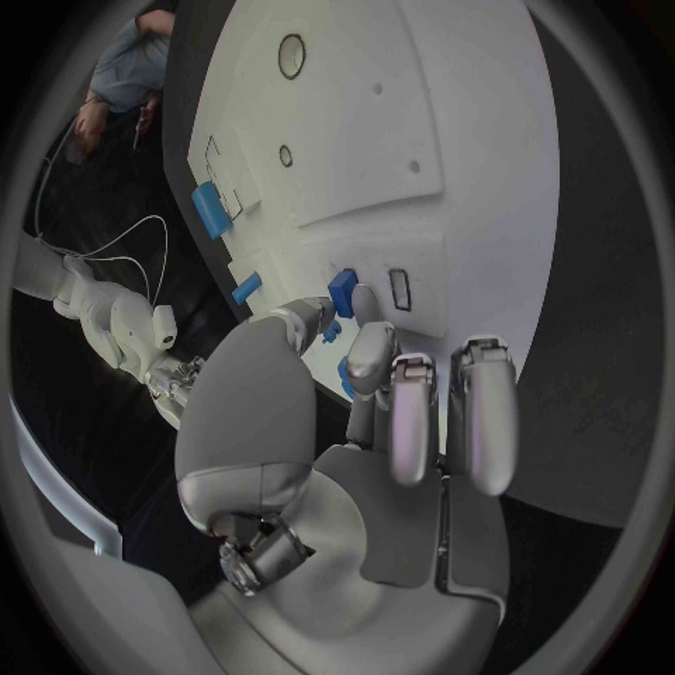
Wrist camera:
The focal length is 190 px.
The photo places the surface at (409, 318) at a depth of twelve centimetres.
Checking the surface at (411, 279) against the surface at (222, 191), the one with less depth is the surface at (411, 279).
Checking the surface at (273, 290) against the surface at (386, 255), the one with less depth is the surface at (386, 255).
